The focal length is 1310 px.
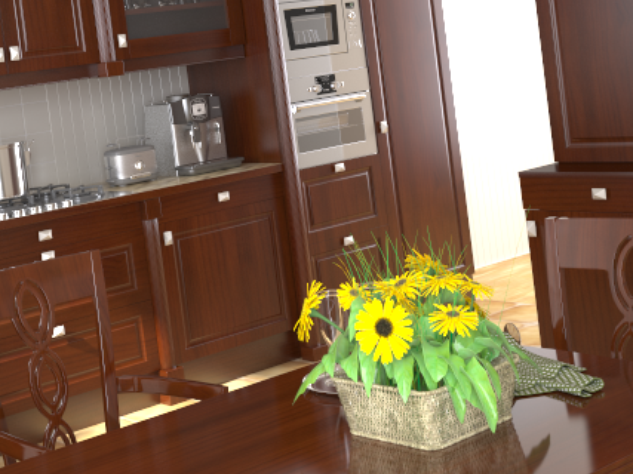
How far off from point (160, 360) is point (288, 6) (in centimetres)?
153

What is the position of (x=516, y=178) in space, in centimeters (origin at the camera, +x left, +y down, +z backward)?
(-108, -32, -715)

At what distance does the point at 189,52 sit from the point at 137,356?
121 centimetres

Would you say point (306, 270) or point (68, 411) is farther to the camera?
point (306, 270)

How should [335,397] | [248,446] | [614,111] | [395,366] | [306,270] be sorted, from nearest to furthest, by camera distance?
[395,366]
[248,446]
[335,397]
[614,111]
[306,270]

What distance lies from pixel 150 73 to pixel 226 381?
137 cm

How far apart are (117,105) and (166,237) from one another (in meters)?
0.81

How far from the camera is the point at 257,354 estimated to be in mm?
5341

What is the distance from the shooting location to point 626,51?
4025 millimetres

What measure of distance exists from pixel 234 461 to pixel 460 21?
527 cm

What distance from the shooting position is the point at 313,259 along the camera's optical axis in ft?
18.0

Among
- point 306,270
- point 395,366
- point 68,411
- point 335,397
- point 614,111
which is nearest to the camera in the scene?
point 395,366

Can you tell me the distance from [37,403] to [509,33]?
499 cm

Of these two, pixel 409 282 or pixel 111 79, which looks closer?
pixel 409 282

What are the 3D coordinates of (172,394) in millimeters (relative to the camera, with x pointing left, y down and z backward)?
(282, 305, -2606)

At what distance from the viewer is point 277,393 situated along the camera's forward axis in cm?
215

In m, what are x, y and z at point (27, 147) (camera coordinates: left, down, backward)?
(1.17, -0.36, -5.25)

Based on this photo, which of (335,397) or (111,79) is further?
(111,79)

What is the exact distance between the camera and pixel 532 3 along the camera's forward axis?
7.19 m

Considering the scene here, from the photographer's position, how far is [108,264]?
15.9ft

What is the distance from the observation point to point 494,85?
7.01 metres

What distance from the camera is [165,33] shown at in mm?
5102

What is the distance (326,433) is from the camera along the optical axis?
1915mm
